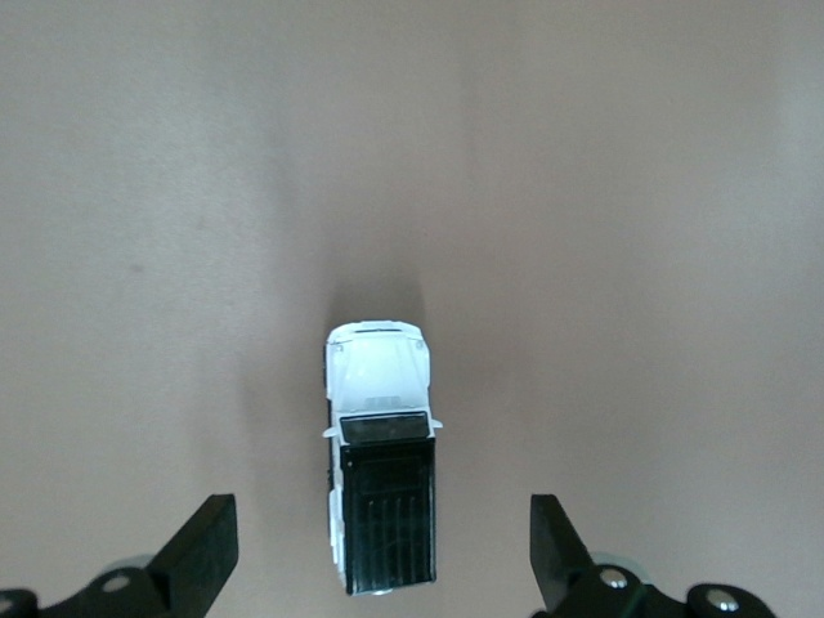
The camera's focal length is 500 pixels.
What advance is still needed to bring the fingertips level with the white jeep toy near 381,424? No need to be exact.
=> Something like 56mm.
I'm trying to aim at the white jeep toy near 381,424 — tell me the sideways and up/down shift. No need to be exact.
=> Adjust 5mm to the left and 9mm up.
